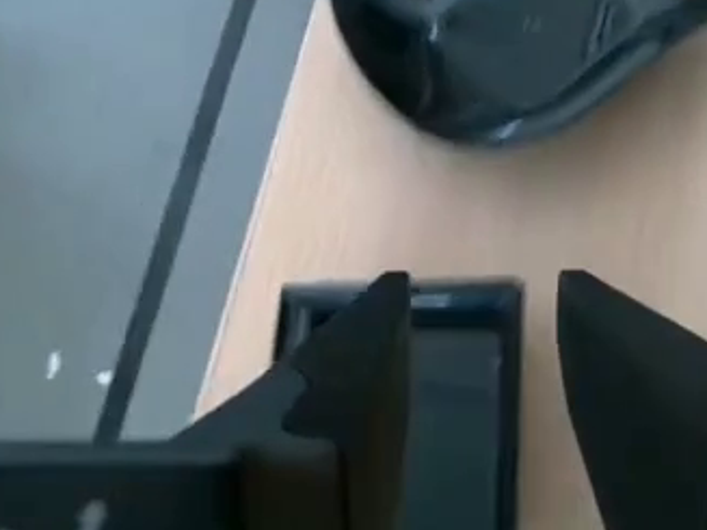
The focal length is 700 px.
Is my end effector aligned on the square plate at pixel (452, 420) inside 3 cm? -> no
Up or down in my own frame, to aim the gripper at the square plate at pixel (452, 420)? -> down
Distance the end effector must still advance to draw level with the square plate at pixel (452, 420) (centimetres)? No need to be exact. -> about 3 cm
